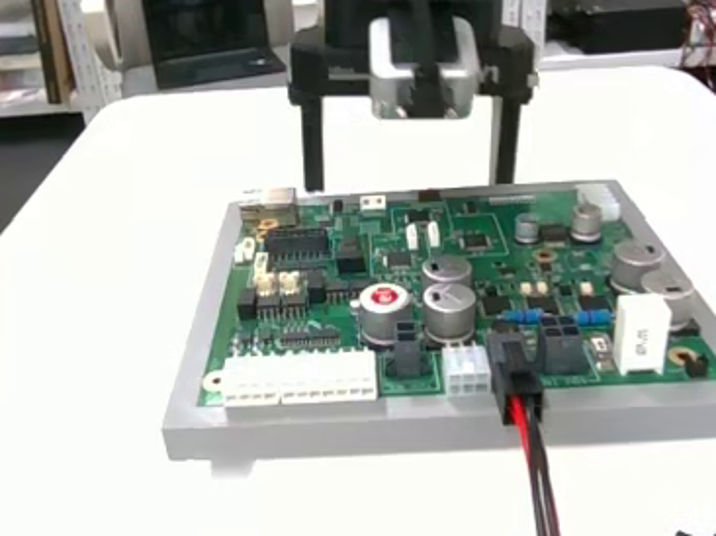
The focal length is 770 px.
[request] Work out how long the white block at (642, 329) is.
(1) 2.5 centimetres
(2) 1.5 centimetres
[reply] (1) 2.5 centimetres
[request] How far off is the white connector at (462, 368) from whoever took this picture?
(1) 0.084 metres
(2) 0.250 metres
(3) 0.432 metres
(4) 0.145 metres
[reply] (2) 0.250 metres
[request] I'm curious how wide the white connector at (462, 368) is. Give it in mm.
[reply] 15 millimetres
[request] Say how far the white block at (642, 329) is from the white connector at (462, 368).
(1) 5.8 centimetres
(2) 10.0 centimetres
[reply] (1) 5.8 centimetres
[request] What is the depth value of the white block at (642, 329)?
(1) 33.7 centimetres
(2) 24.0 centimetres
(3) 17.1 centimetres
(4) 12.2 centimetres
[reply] (2) 24.0 centimetres
